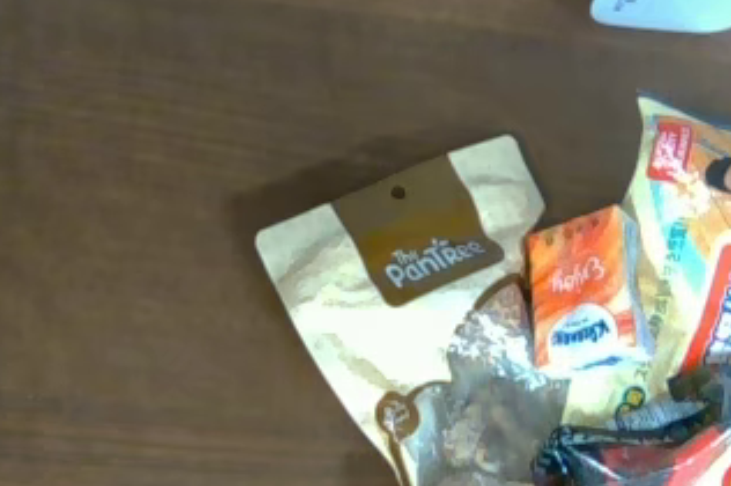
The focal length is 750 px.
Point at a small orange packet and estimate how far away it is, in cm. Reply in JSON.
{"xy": [593, 332], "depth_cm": 35.1}
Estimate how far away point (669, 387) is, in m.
0.366
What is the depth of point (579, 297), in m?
0.357
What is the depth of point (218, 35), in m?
0.415
